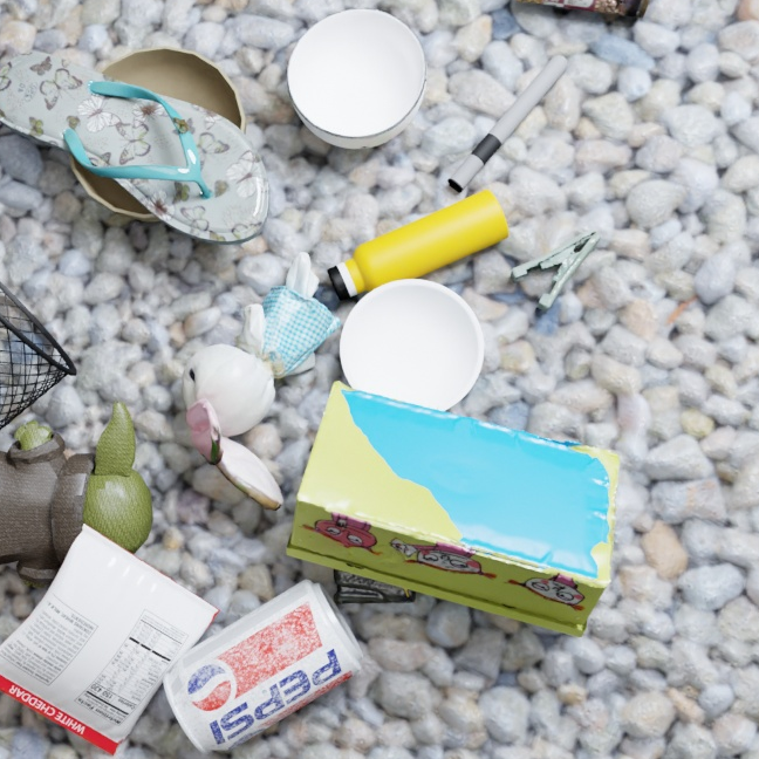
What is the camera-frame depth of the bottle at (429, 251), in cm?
86.7
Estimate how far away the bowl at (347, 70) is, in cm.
89.2
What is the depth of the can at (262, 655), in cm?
80.3
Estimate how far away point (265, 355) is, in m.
0.797
